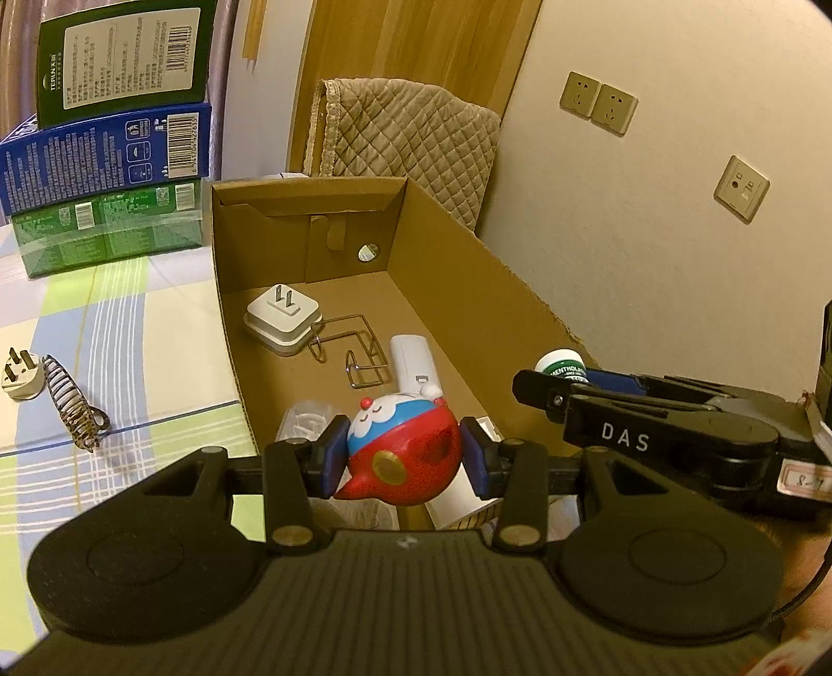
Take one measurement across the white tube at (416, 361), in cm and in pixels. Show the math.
True size ≈ 3.8 cm
Opposite edges: (393, 368), (432, 358)
Apparent size = √((432 − 393)² + (368 − 358)²) = 40 px
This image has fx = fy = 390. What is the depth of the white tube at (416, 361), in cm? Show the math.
Depth = focal length × true size / apparent size = 390 × 3.8 / 40 = 37.0 cm
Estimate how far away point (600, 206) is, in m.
0.689
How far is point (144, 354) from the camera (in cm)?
30.8
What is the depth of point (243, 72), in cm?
83.5
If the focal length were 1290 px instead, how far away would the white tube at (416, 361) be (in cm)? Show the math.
Depth = focal length × true size / apparent size = 1290 × 3.8 / 40 = 122.5 cm
